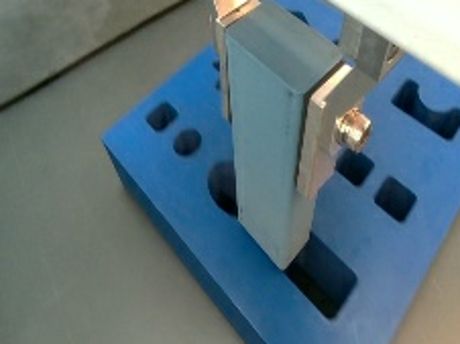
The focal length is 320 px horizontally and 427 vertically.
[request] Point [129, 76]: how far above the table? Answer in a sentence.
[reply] Its height is 0.0 cm.
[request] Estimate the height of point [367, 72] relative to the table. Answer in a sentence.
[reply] It's 15.5 cm up.
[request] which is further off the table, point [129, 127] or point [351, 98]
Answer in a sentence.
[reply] It's point [351, 98].
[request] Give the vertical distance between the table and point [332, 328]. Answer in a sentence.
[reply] Its height is 4.8 cm.
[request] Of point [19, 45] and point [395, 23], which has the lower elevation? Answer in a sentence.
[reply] It's point [19, 45].
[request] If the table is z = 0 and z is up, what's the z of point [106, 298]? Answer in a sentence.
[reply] Its height is 0.0 cm.
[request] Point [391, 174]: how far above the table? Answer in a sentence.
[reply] Its height is 4.7 cm.
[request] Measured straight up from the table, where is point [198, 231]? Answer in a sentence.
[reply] It's 4.8 cm up.
